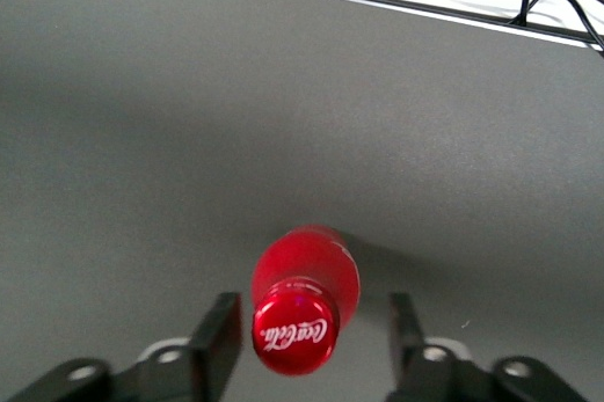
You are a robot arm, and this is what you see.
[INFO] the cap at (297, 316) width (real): 27 mm
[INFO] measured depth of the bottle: 153 mm
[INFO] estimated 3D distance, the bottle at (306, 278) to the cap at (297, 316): 16 mm
